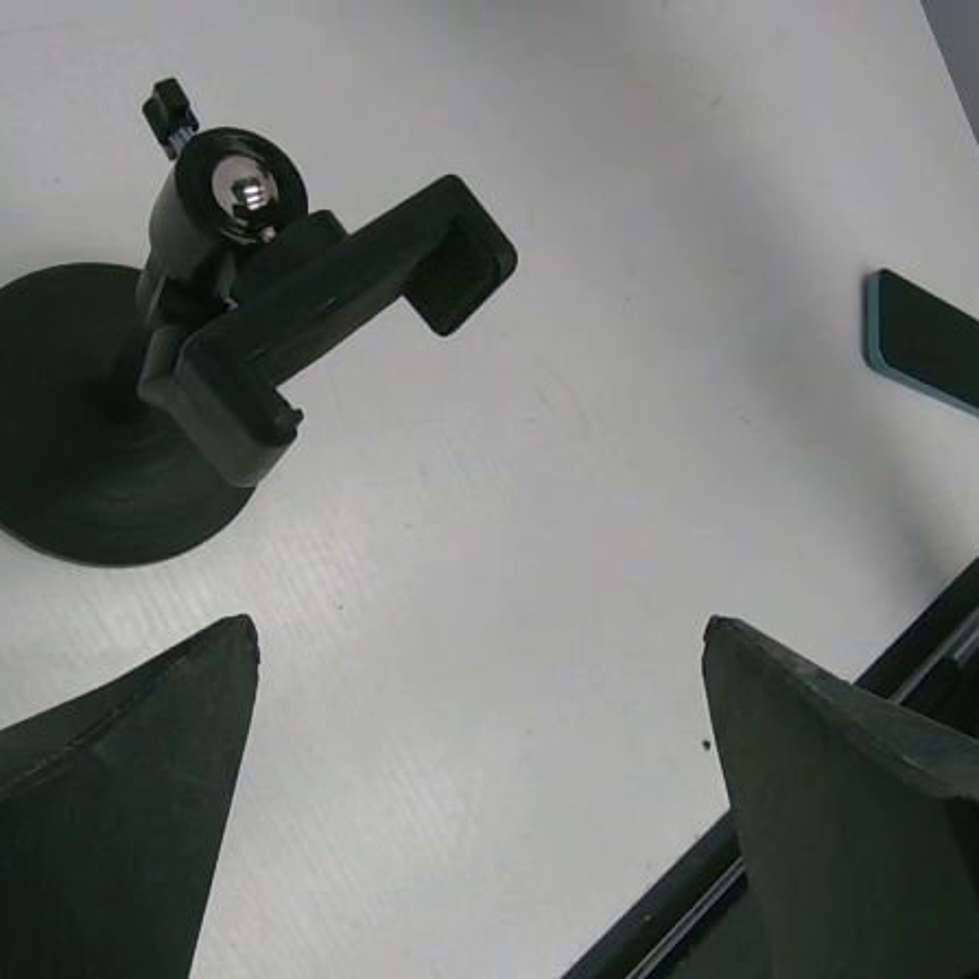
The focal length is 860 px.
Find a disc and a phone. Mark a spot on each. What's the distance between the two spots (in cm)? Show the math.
Disc: pixel (86, 486), depth ≈ 29.6 cm
Phone: pixel (927, 344), depth ≈ 57.7 cm
Offset across the image ≈ 45.2 cm
Depth offset = 57.7 - 29.6 = 28.1 cm
Total distance = √(offset across the image² + depth offset²) = √(45.2² + 28.1²) = 53.2 cm
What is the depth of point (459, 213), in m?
0.178
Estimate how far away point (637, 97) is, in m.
0.479
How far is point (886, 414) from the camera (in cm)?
55.5
